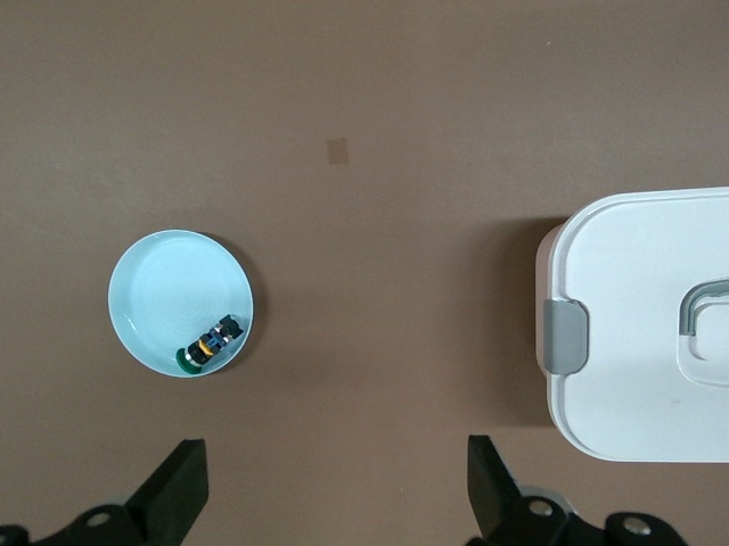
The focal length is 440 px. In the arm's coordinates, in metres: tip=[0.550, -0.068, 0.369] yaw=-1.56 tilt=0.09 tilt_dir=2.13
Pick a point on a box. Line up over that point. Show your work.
Box: pixel (637, 330)
Where the gripper would land: (384, 286)
Error right in the image ≈ 0.220 m
Error up in the image ≈ -0.016 m
Image right, in the arm's axes = (cos(yaw), sin(yaw)) = (cos(-1.56), sin(-1.56)) = (0.011, -1.000)
Image up, in the arm's axes = (-sin(yaw), cos(yaw)) = (1.000, 0.011)
Move = error right · image right + error up · image up = 0.220 · (0.011, -1.000) + (-0.016) · (1.000, 0.011) = (-0.014, -0.220) m
Goal = tip + move = (0.550, -0.068) + (-0.014, -0.220) = (0.536, -0.288) m
Distance to move = √((-0.014)² + (-0.220)²) = 0.220 m
Lined up before the move (within 0.02 m)? 0.220 ≥ 0.02, so no
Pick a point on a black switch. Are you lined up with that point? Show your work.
Black switch: pixel (209, 344)
Where the gripper would land: (384, 286)
Error right in the image ≈ -0.208 m
Error up in the image ≈ -0.062 m
Image right, in the arm's axes = (cos(yaw), sin(yaw)) = (cos(-1.56), sin(-1.56)) = (0.011, -1.000)
Image up, in the arm's axes = (-sin(yaw), cos(yaw)) = (1.000, 0.011)
Move = error right · image right + error up · image up = -0.208 · (0.011, -1.000) + (-0.062) · (1.000, 0.011) = (-0.064, 0.207) m
Goal = tip + move = (0.550, -0.068) + (-0.064, 0.207) = (0.486, 0.139) m
Distance to move = √((-0.064)² + 0.207²) = 0.217 m
Lined up (within 0.02 m)? 0.217 ≥ 0.02, so no
